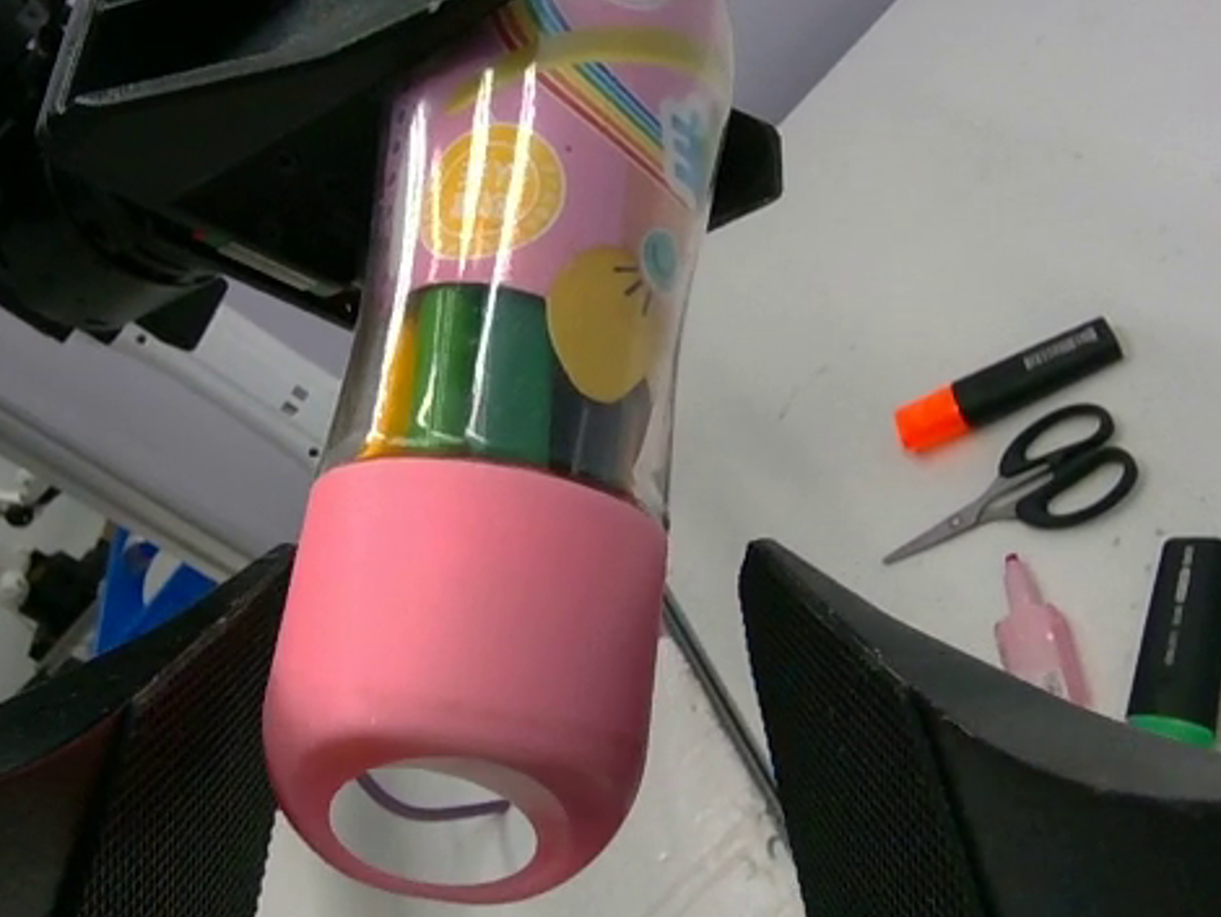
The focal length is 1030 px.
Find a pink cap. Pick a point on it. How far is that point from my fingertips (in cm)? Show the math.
Where the fingertips would meet: at (527, 534), depth ≈ 14.9 cm
Pink cap: at (474, 603), depth ≈ 9.5 cm
Forward = object depth - fingertip depth = 9.5 - 14.9 = -5.4 cm
Right of the fingertips ≈ -0.4 cm
Down from the fingertips ≈ 0.0 cm
Distance = √(forward² + right² + down²) = √((-5.4)² + (-0.4)² + 0.0²) = 5.4 cm
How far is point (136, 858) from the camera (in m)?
0.082
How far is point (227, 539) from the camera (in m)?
0.889
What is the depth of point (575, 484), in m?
0.102
